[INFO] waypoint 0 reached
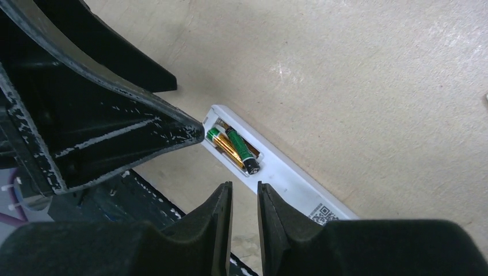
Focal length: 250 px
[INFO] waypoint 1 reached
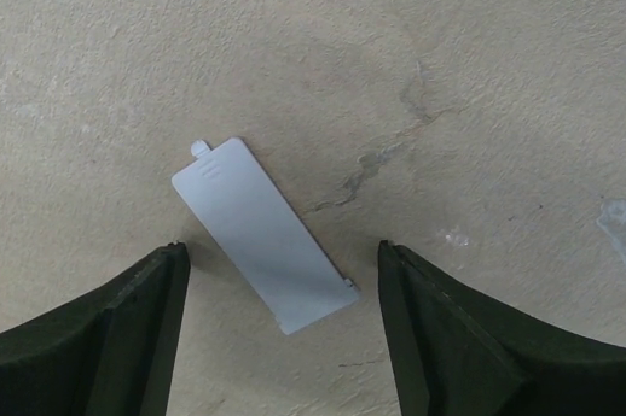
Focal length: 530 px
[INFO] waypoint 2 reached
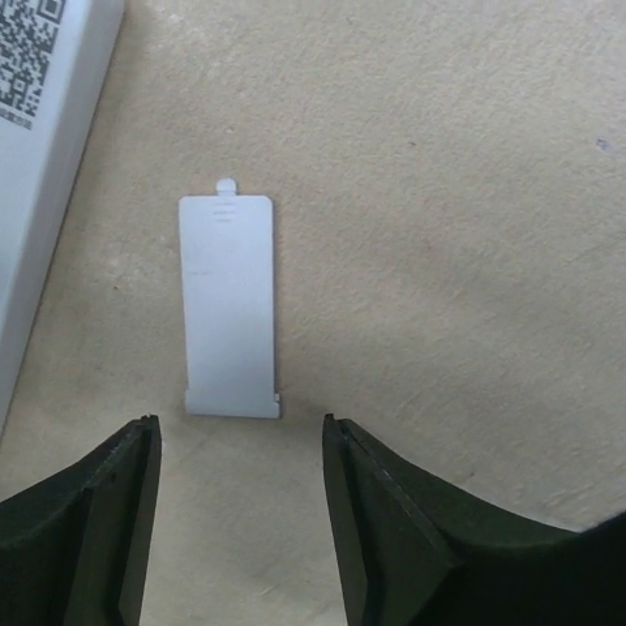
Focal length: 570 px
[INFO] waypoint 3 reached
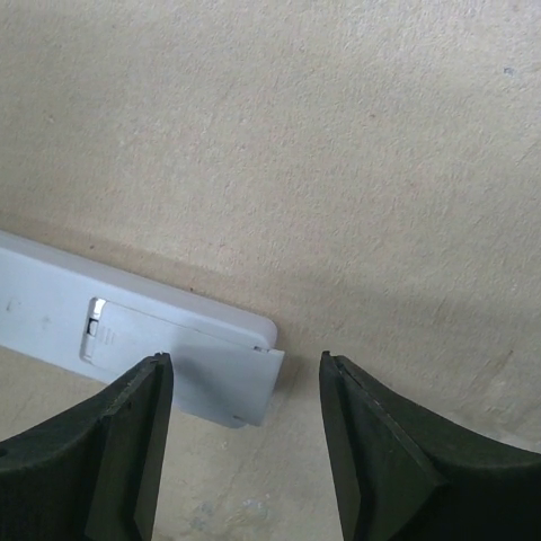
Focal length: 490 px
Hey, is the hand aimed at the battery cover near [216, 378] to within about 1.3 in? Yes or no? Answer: Yes
